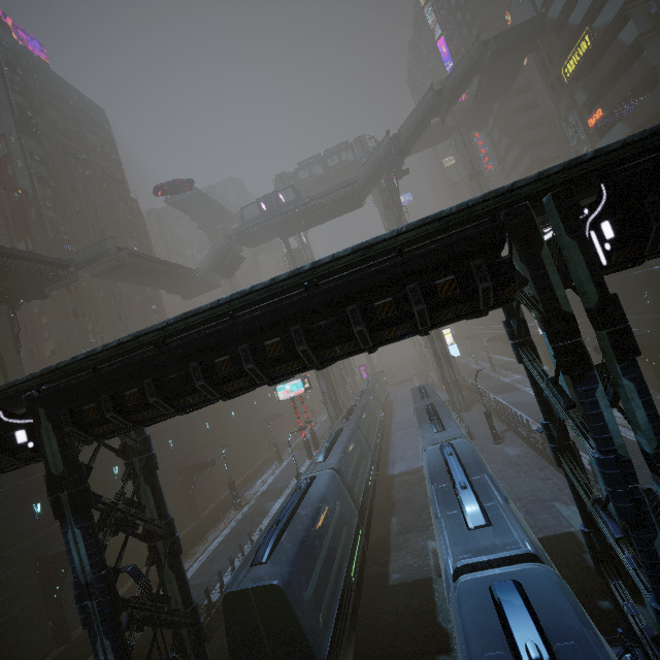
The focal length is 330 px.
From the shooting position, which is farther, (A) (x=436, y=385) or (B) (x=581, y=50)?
(A) (x=436, y=385)

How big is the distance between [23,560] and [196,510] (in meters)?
13.4

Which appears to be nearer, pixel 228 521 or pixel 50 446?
pixel 50 446

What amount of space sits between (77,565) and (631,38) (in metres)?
48.3

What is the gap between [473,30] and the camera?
5516 centimetres

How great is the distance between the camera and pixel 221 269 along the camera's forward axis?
46.3m

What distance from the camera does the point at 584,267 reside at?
664 centimetres

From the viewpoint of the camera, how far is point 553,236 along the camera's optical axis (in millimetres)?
7559

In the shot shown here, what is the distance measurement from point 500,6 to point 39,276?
243 ft

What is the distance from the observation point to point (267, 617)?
31.0ft

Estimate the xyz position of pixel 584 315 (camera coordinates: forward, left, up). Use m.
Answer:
(30.91, -23.81, 1.40)

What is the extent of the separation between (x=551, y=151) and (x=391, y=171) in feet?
98.2

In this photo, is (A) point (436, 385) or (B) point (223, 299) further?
(A) point (436, 385)

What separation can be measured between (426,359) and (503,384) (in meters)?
36.3

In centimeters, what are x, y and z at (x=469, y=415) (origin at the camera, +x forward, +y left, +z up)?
(3397, -1438, -876)

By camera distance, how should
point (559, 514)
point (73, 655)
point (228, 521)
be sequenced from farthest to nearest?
1. point (228, 521)
2. point (73, 655)
3. point (559, 514)

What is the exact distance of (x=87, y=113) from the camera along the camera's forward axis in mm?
51844

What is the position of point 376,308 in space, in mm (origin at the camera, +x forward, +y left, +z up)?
(7117, -1012, 456)

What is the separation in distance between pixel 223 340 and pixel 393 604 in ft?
49.0

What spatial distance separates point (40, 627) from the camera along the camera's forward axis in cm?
1775

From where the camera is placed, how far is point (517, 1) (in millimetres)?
41812

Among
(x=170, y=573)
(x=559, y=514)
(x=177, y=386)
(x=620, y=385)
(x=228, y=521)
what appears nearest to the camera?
(x=620, y=385)

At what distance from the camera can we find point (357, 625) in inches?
563
